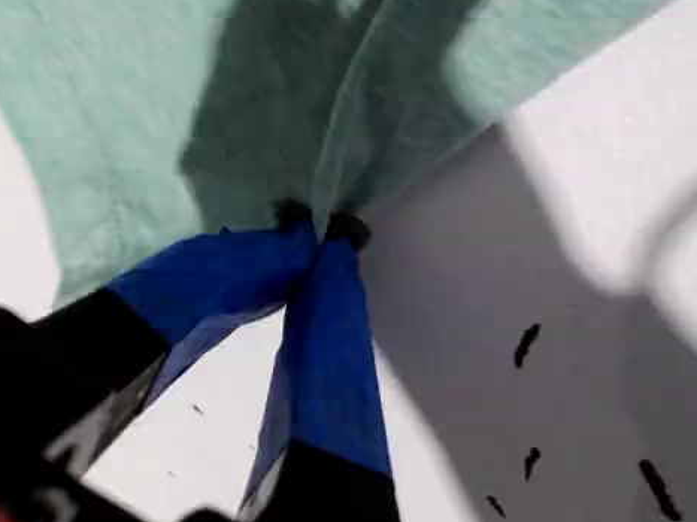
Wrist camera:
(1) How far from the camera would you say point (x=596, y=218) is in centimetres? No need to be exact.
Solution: 13
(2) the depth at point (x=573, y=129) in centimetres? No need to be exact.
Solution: 12
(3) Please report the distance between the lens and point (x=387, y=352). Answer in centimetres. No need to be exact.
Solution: 16
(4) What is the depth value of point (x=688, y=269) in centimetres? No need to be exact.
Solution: 12
